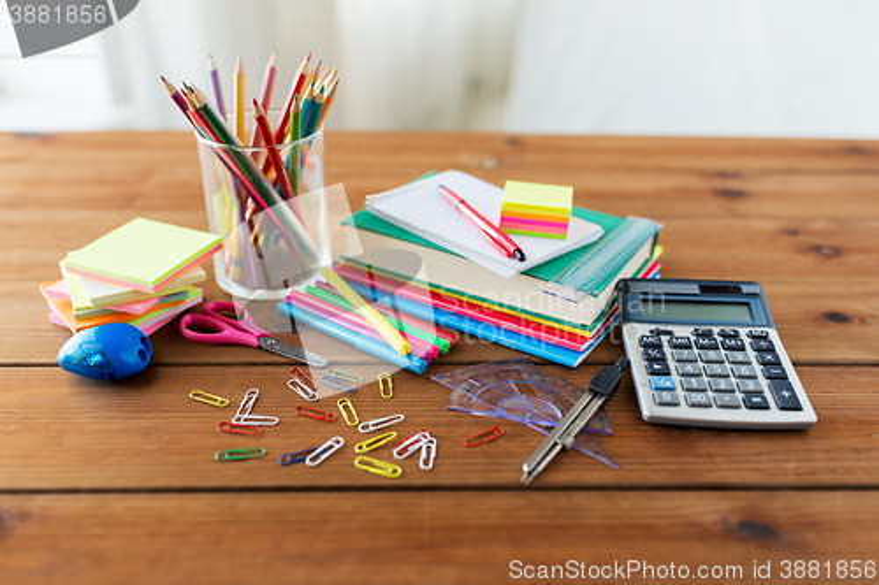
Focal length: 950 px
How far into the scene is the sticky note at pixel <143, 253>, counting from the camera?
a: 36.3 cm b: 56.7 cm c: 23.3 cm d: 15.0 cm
b: 56.7 cm
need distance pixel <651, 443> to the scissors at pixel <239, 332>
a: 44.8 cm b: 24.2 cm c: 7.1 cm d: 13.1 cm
b: 24.2 cm
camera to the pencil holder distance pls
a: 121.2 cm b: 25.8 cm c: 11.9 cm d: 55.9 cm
d: 55.9 cm
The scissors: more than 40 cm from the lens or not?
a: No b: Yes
b: Yes
